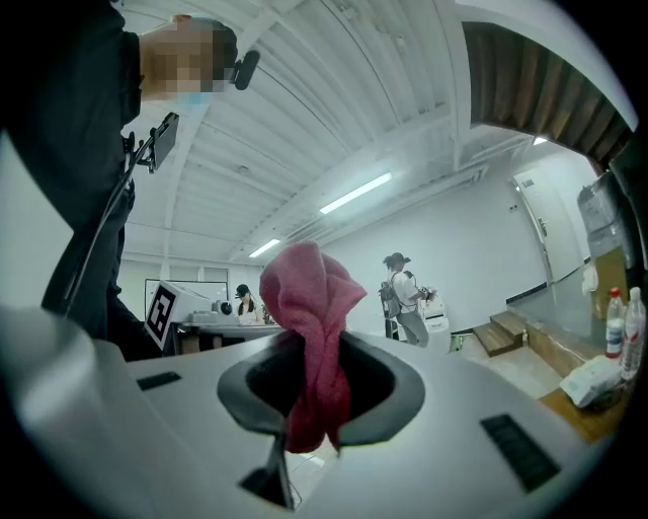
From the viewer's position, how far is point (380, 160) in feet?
6.628

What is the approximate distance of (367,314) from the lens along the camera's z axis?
305.2cm

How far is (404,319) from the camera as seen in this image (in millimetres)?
1589

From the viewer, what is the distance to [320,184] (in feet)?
7.410

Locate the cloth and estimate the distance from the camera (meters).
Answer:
[304,294], 0.095 meters

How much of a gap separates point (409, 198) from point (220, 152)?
312.0cm

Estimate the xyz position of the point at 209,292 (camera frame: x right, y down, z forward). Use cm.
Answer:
(-200.4, 64.6, 233.1)

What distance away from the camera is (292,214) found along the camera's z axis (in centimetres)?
276.7

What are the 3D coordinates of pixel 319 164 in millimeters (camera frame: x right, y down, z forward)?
(-30, -1318, 2009)

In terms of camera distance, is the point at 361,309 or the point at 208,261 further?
the point at 208,261

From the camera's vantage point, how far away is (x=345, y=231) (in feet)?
11.324

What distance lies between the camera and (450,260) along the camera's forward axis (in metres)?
2.294

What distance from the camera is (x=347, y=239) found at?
144.12 inches

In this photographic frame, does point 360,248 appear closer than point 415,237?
No

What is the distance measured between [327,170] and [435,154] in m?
1.840

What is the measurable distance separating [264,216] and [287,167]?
4.299 feet

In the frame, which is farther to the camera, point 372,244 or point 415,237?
point 372,244

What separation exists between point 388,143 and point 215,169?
7.507 feet
